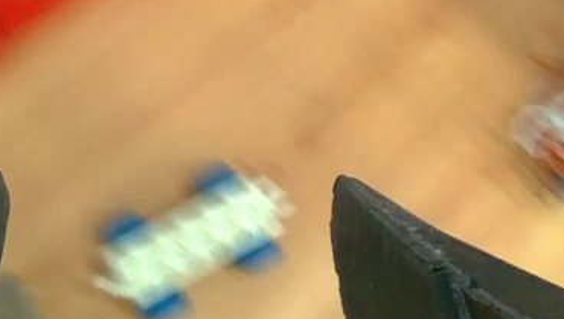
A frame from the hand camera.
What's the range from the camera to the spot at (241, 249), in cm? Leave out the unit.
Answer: 40
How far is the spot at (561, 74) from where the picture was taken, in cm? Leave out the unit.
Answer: 52
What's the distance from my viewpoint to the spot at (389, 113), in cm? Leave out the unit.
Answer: 47
